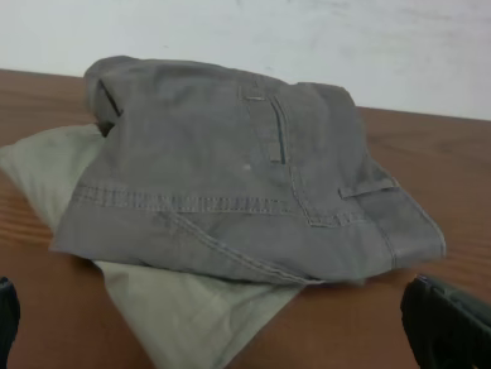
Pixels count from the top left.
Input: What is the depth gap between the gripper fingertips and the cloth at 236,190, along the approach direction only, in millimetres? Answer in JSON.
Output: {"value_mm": 151}
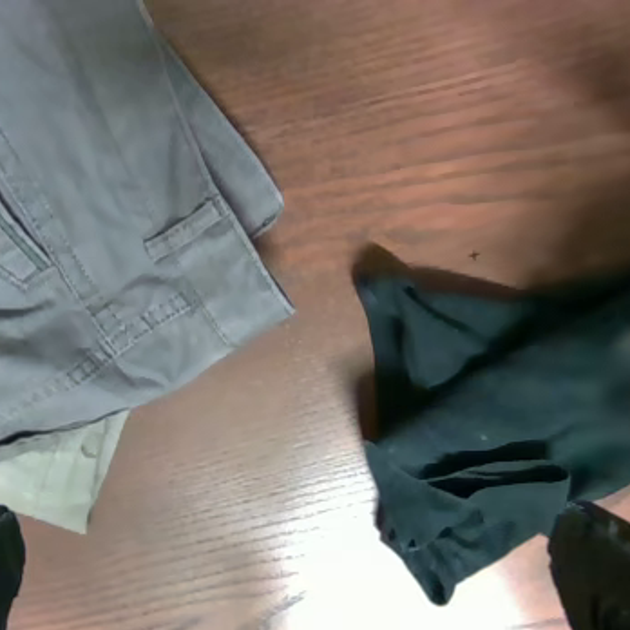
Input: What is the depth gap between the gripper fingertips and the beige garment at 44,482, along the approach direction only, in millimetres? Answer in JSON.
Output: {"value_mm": 185}
